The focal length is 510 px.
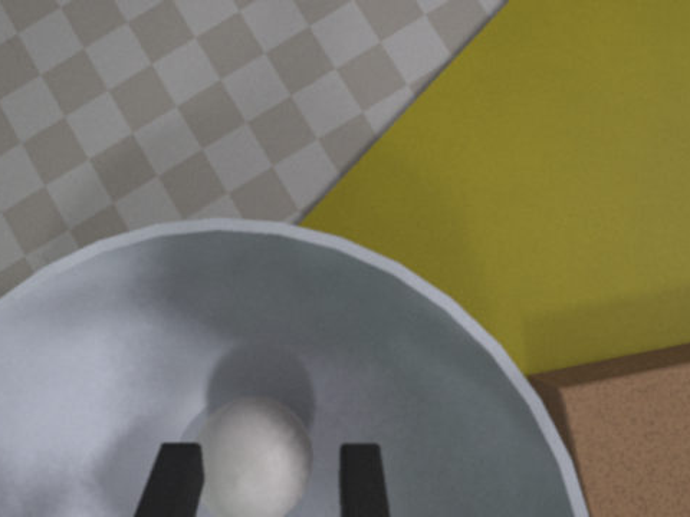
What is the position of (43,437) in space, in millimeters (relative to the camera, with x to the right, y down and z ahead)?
(-98, 58, 163)

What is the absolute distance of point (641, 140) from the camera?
19.8cm

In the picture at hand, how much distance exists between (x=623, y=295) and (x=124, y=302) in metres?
0.17

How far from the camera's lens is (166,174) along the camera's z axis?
0.20 metres

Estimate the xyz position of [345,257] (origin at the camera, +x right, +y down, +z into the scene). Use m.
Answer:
(0.000, 0.000, 0.130)

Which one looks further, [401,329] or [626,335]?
[626,335]

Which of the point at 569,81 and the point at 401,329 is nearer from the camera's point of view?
the point at 401,329

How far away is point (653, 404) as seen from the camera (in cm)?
16.3

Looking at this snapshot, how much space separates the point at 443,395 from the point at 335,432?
47 mm

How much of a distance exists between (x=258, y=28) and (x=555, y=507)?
19.3 centimetres

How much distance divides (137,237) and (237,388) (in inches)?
3.31

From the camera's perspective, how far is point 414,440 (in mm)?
177

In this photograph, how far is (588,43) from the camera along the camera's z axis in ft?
0.66

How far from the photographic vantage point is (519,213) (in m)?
0.20

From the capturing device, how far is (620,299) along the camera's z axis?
0.19 meters

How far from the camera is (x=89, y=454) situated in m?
0.17
